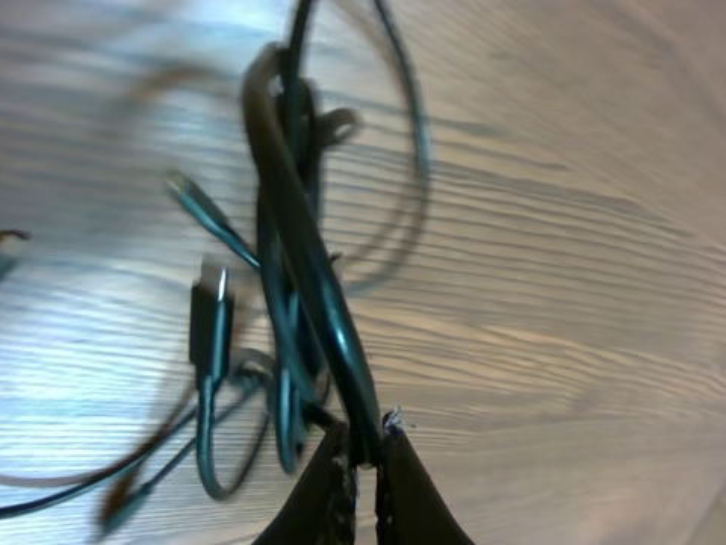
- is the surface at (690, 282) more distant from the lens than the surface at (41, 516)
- yes
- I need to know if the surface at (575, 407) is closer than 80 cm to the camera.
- yes
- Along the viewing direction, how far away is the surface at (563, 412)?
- 44.4 cm
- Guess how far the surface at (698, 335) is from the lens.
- 51.3 cm
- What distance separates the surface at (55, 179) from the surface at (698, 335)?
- 58.5 cm
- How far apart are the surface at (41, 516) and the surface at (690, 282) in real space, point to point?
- 53.0 cm
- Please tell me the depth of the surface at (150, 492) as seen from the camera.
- 27.0 cm
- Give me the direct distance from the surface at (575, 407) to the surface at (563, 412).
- 1.7 cm
